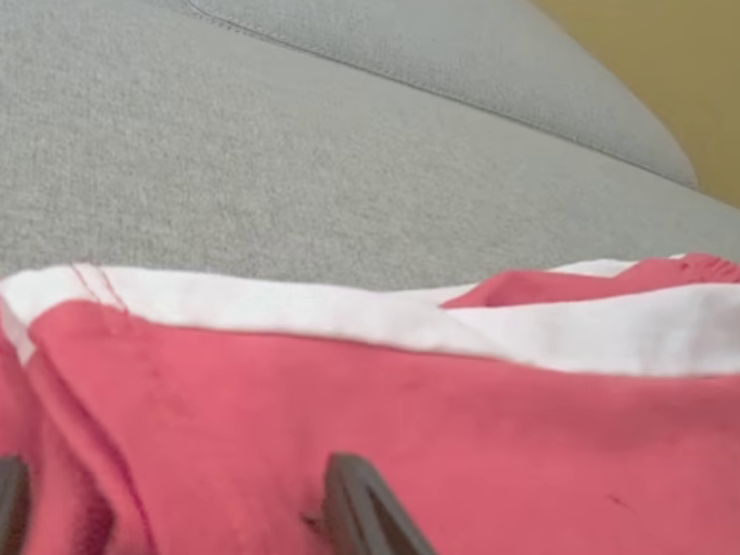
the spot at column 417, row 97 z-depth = 16.0 in.
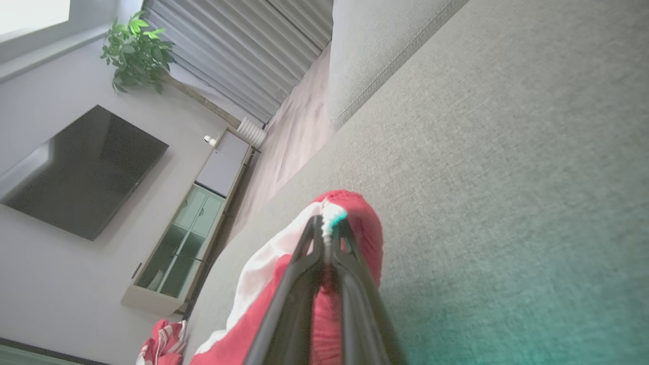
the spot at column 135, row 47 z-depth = 100.8 in.
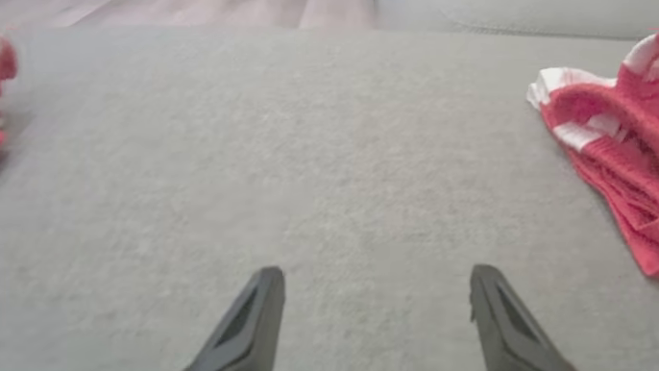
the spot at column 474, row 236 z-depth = 7.1 in.
